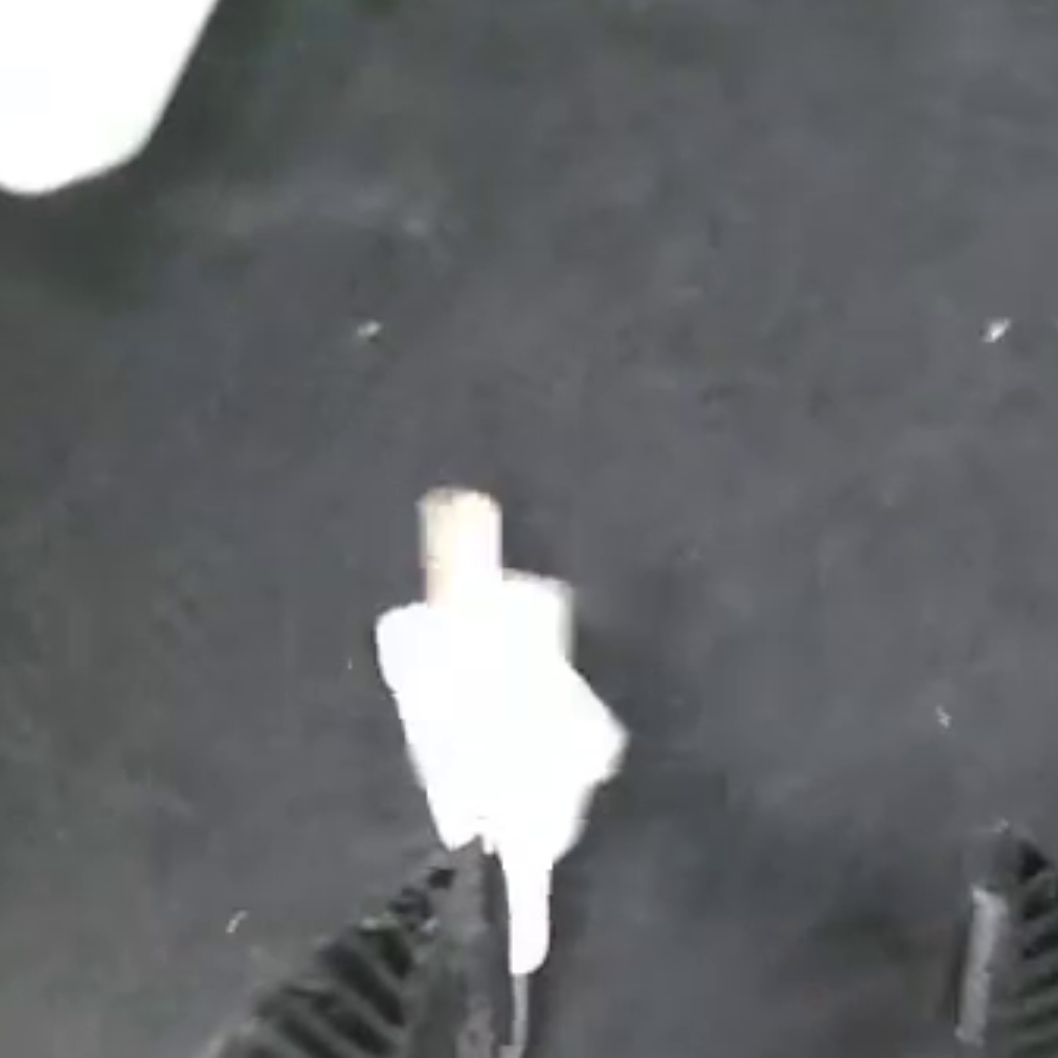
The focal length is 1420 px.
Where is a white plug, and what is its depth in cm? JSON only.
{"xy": [510, 733], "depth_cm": 13.8}
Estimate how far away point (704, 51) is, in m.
0.110
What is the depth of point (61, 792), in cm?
14.3
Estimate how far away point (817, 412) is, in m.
0.123
